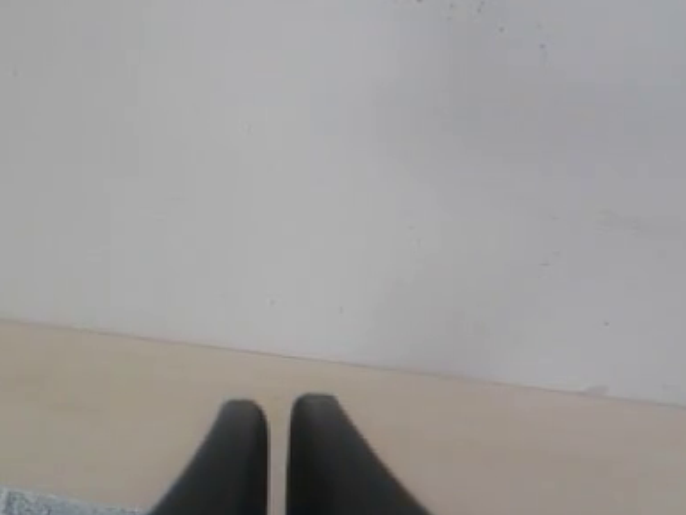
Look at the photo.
Guess how far pixel (187, 432) is from the lens. 0.564 m
quick q: pixel (649, 93) under 0.4 m from the cam? No
What's the range from the camera to pixel (613, 125)? 0.644 m
Give me the direct distance from pixel (596, 59) to pixel (585, 171). 0.082 m
Need depth of pixel (631, 34) from the camera. 0.616 m
Next, the distance between pixel (269, 114) and pixel (613, 125). 0.245 m
dist pixel (631, 34) to pixel (649, 93)? 0.045 m
